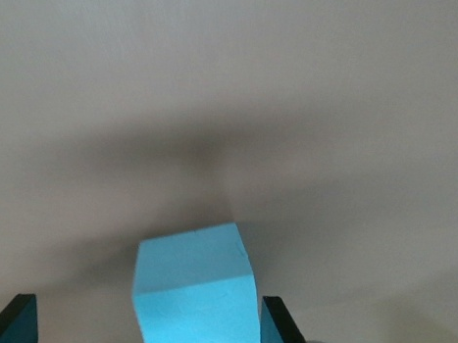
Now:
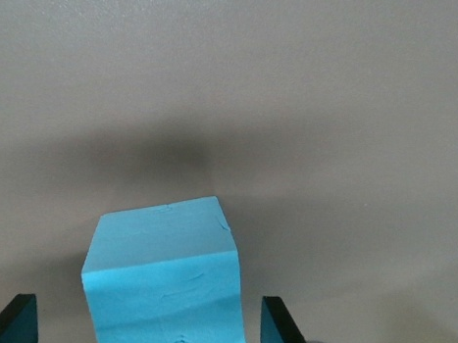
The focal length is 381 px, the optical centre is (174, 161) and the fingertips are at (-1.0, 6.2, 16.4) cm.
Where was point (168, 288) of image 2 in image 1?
[199, 305]
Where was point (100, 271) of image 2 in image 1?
[146, 294]
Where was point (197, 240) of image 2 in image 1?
[221, 266]
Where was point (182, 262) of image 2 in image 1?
[210, 285]
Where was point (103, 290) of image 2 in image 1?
[149, 308]
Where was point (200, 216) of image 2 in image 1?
[222, 243]
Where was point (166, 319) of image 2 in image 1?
[199, 329]
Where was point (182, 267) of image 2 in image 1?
[210, 289]
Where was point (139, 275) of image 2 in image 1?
[177, 296]
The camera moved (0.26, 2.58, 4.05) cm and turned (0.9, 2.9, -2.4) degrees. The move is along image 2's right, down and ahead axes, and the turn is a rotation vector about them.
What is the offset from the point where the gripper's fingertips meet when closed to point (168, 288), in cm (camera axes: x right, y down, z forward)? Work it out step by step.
Same point in image 1: (199, 305)
Lens distortion: small
Without the rotation = (199, 305) rotated by (-0.9, -2.9, 2.4) degrees = (174, 312)
Parallax in y = 312 - 288 = 24 px
Pixels from centre = 312 - 161 = 151 px
Depth = (focal length · move down - pixels from centre · move ahead) / parallax = (381 · 2.58 - 151 · 4.05) / 24 = (982.98 - 611.55) / 24 = 371.43 / 24 = 15.5 cm
Right of the camera = (x - centre x) · depth / focal length = (168 - 174) · 15.5 / 381 = -0.2 cm
Down from the camera = (y - centre y) · depth / focal length = (288 - 161) · 15.5 / 381 = 5.2 cm
Offset = (right, down, depth) - fingertips = (-0.2, 5.2, 15.5) - (-1.0, 6.2, 16.4) = (0.8, -1.0, -0.9) cm
Would closing now pinch that exact spot? maybe
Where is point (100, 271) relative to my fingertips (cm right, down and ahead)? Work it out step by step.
Same point in image 1: (146, 294)
Lens distortion: small
Without the rotation = (146, 294) rotated by (-0.9, -2.9, 2.4) degrees = (121, 300)
Parallax in y = 300 - 271 = 29 px
Pixels from centre = 300 - 161 = 139 px
Depth = (focal length · move down - pixels from centre · move ahead) / parallax = (381 · 2.58 - 139 · 4.05) / 29 = (982.98 - 562.95) / 29 = 420.03 / 29 = 14.5 cm
Right of the camera = (x - centre x) · depth / focal length = (100 - 174) · 14.5 / 381 = -2.8 cm
Down from the camera = (y - centre y) · depth / focal length = (271 - 161) · 14.5 / 381 = 4.2 cm
Offset = (right, down, depth) - fingertips = (-2.8, 4.2, 14.5) - (-1.0, 6.2, 16.4) = (-1.8, -2.0, -1.9) cm
Would closing now pinch that exact spot? no
